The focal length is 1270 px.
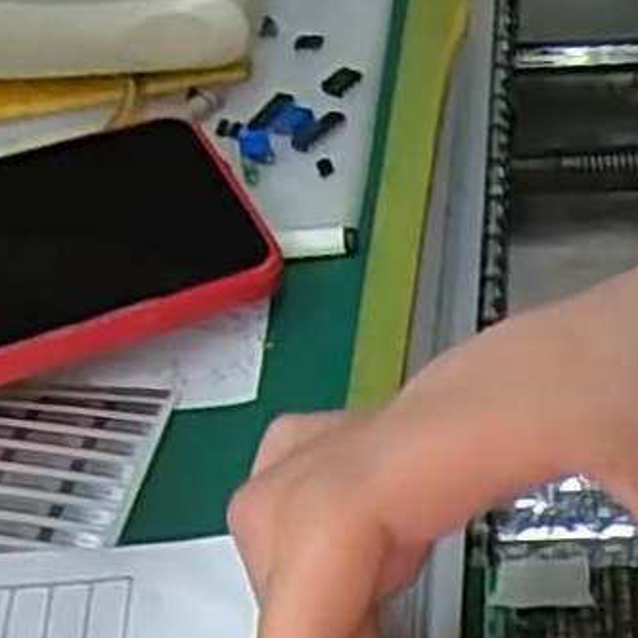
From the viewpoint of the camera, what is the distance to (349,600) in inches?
6.72

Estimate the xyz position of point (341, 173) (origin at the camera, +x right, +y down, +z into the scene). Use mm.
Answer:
(7, -43, 374)

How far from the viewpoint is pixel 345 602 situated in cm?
17.0

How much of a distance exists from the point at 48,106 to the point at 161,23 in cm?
5.5

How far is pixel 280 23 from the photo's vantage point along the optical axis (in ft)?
1.45

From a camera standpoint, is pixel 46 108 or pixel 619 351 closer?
pixel 619 351

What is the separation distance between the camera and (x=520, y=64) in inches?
22.45

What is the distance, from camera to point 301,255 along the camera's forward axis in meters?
0.36

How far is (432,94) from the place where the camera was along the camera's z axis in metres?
0.40

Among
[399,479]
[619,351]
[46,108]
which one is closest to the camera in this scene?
[399,479]

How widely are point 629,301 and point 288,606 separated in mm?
82

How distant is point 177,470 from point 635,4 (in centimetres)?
45.4

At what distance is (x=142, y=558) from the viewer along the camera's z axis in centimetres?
29.7

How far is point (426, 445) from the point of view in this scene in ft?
0.59

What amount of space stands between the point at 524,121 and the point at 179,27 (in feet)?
0.80

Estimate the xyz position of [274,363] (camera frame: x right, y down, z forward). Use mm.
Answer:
(-11, 12, 343)

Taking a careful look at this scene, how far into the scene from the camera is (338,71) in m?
0.41

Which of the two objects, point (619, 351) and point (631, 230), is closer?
point (619, 351)

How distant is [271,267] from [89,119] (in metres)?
0.12

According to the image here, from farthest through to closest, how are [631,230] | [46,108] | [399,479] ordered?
[631,230] > [46,108] > [399,479]

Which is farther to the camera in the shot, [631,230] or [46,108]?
[631,230]

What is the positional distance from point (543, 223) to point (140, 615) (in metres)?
0.29

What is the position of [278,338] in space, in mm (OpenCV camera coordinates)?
(-11, 5, 349)
